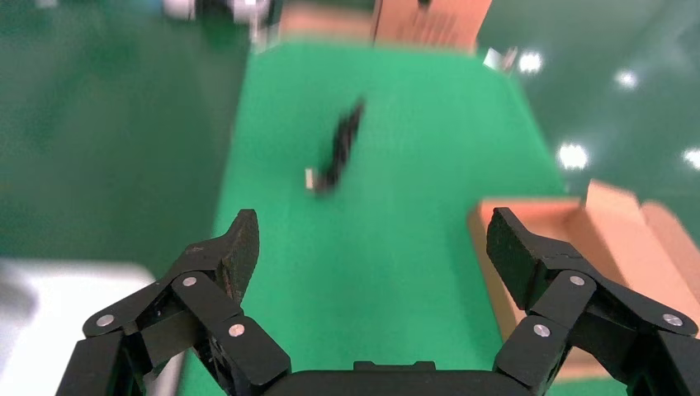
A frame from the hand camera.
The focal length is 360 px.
What is the depth separation between the spot at pixel [297, 364] and the box located at [607, 246], the farther of the two? I need it in millimetres. Format: JSON
=> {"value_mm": 97}
How far apart are the spot at pixel [253, 284] and the box located at [607, 246] in real space, point to point? I need it in millimetres. Format: JSON
=> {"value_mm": 501}
How far does the spot at pixel [380, 185] lie from the point of view of this shot? I need it in millimetres. Format: JSON
=> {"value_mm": 578}
